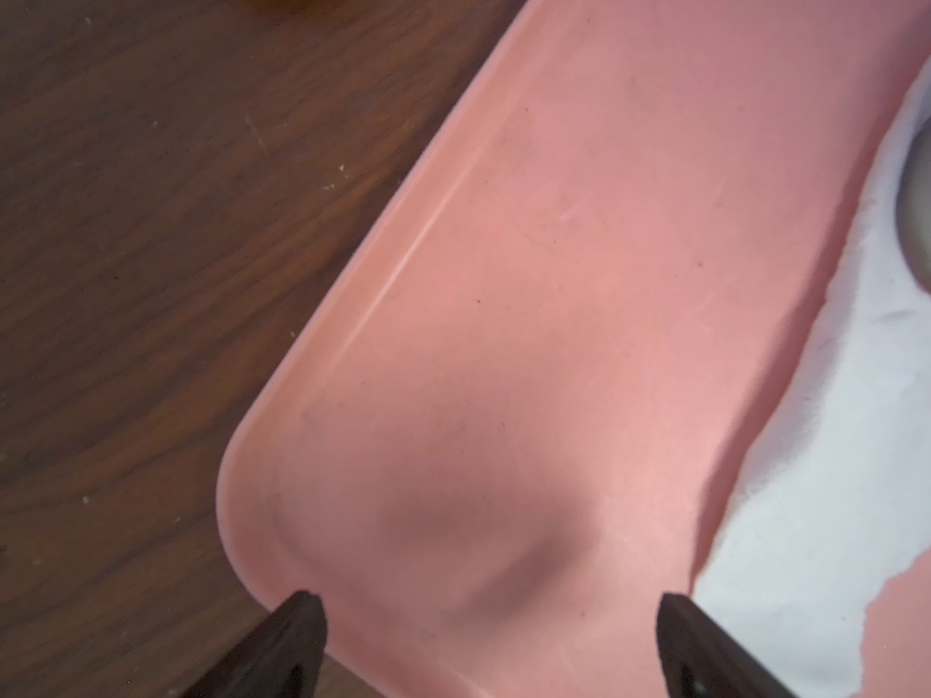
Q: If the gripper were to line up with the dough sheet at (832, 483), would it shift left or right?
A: right
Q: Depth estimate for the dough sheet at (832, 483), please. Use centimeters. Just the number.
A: 12.1
